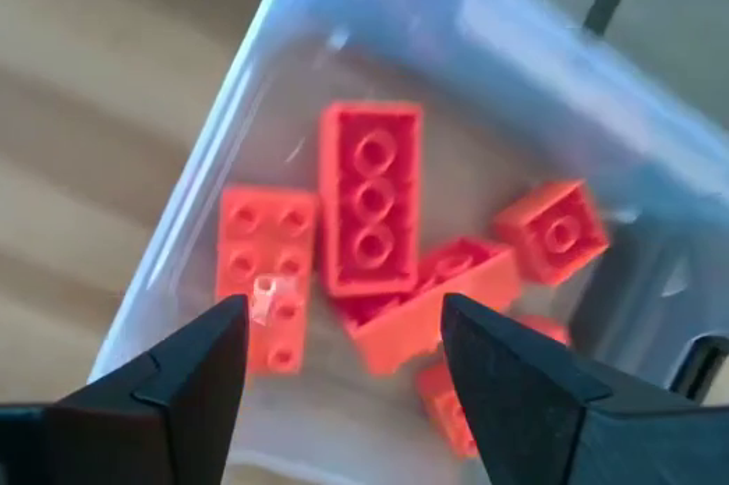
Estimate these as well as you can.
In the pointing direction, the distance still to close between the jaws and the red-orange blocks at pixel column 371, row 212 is 0.045 metres.
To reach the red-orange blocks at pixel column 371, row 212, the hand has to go right.
